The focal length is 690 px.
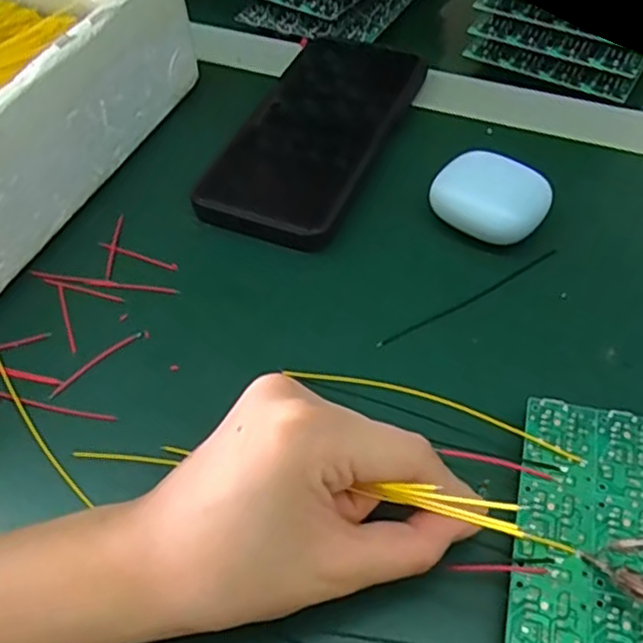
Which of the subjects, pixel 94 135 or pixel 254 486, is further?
pixel 94 135

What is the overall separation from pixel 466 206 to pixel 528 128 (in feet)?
0.32

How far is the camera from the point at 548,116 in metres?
0.41

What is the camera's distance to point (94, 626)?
21.0 cm

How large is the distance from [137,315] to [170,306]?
16 millimetres

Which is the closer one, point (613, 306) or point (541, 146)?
point (613, 306)

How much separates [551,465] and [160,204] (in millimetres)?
240

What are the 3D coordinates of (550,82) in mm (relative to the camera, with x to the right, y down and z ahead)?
(140, -147, 422)

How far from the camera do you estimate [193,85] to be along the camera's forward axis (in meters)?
0.43

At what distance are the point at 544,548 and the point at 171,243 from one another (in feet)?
0.75

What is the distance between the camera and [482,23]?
1.411 ft

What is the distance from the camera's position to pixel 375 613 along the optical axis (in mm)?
243

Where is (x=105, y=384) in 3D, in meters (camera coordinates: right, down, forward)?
(-0.097, 0.028, 0.308)

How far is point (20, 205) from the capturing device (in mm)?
330

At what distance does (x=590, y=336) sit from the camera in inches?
12.09

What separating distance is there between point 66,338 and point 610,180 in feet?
0.95

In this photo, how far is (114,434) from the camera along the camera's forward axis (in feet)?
0.97

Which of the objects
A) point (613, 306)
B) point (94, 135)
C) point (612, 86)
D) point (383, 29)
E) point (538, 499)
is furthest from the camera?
point (383, 29)

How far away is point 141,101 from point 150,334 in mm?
151

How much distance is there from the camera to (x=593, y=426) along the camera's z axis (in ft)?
0.87

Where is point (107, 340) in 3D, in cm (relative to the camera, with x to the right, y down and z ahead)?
(-9.9, 0.9, 32.0)

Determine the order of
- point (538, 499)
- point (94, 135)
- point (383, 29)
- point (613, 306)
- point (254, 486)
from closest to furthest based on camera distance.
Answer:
point (254, 486), point (538, 499), point (613, 306), point (94, 135), point (383, 29)

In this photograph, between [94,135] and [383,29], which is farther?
[383,29]
